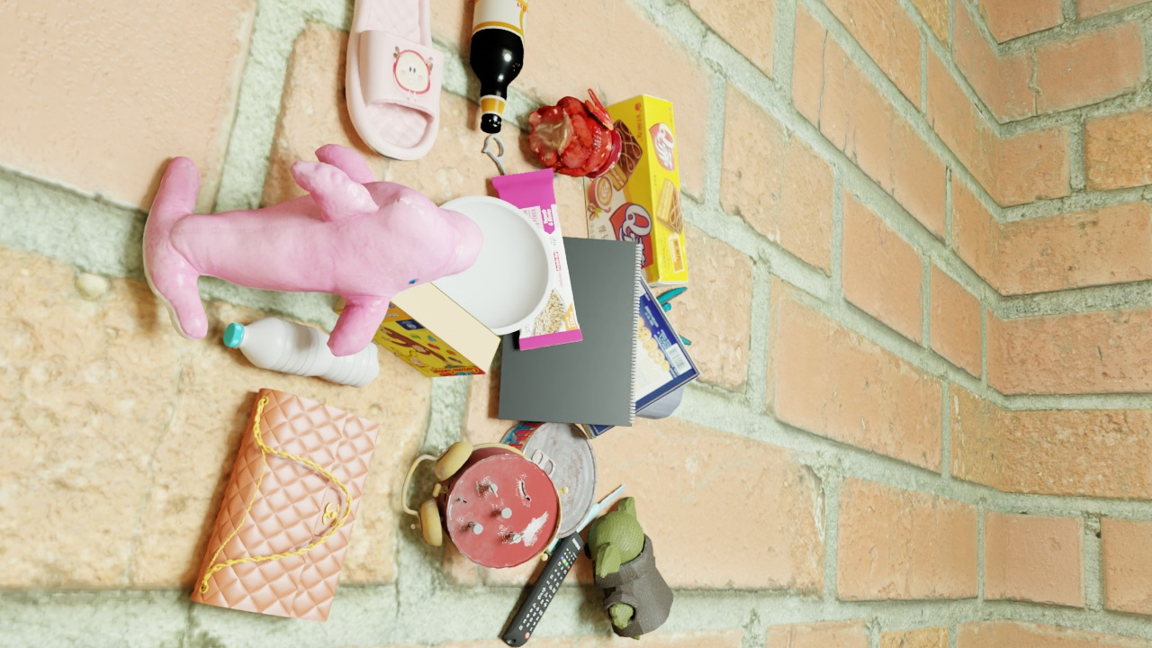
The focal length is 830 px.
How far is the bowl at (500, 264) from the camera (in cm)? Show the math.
Endpoints: (492, 196), (493, 332)
Actual size ≈ 14.2 cm
Size in pixels = √((493 - 492)² + (332 - 196)²) = 136 px
Depth = focal length × actual size / size in pixels = 830 × 14.2 / 136 = 86.7 cm
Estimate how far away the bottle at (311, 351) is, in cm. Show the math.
Endpoints: (223, 335), (379, 366)
Actual size ≈ 13.9 cm
Size in pixels = √((379 - 223)² + (366 - 335)²) = 159 px
Depth = focal length × actual size / size in pixels = 830 × 13.9 / 159 = 72.6 cm
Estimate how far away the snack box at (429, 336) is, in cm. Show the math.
Endpoints: (390, 302), (488, 370)
Actual size ≈ 11.3 cm
Size in pixels = √((488 - 390)² + (370 - 302)²) = 119 px
Depth = focal length × actual size / size in pixels = 830 × 11.3 / 119 = 78.8 cm
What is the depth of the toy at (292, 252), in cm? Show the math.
Endpoints: (146, 226), (474, 263)
Actual size ≈ 26.0 cm
Size in pixels = √((474 - 146)² + (263 - 226)²) = 330 px
Depth = focal length × actual size / size in pixels = 830 × 26.0 / 330 = 65.4 cm
